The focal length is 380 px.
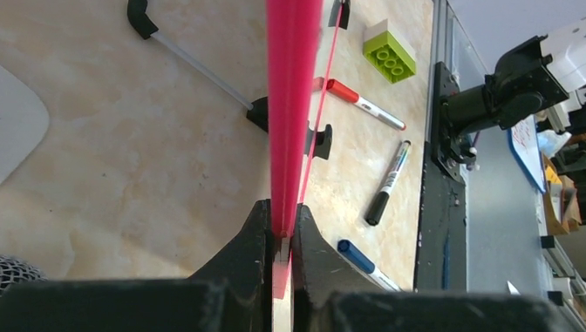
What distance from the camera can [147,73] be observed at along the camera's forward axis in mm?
220

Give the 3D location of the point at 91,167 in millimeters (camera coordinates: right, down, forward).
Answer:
(-100, 1, 184)

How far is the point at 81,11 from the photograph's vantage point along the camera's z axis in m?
0.198

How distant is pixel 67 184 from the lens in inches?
6.84

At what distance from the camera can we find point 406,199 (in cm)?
42.8

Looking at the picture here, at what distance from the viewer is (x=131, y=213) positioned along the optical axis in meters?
0.193

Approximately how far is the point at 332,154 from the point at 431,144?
0.747 feet

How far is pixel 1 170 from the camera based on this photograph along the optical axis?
0.155m

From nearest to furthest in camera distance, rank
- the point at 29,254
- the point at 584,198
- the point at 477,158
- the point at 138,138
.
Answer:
the point at 29,254 → the point at 138,138 → the point at 477,158 → the point at 584,198

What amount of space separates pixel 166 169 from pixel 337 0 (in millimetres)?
294

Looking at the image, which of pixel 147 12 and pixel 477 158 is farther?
pixel 477 158

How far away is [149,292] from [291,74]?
4.3 centimetres

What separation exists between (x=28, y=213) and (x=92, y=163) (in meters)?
0.037

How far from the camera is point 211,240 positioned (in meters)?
0.226

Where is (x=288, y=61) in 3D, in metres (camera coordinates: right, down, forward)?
(-0.001, -0.018, 0.063)

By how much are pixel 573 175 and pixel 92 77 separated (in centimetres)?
532.4

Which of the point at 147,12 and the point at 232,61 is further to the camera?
the point at 232,61

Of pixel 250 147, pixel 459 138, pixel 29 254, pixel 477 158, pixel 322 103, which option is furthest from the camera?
pixel 477 158

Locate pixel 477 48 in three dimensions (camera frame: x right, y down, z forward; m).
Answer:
(0.394, -0.252, 0.812)

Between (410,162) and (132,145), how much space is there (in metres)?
0.341

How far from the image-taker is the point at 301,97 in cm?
6.9

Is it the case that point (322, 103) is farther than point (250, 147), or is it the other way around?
point (322, 103)

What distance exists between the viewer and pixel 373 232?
1.183ft
